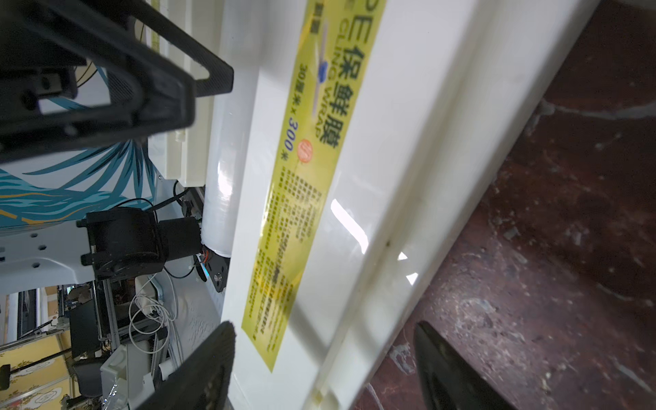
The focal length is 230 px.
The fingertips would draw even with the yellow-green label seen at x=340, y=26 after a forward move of 2.1 cm.
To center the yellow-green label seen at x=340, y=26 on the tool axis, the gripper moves 0.5 cm right and 10.1 cm up.
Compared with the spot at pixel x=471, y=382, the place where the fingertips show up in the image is higher.
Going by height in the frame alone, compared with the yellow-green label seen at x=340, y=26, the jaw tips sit lower.
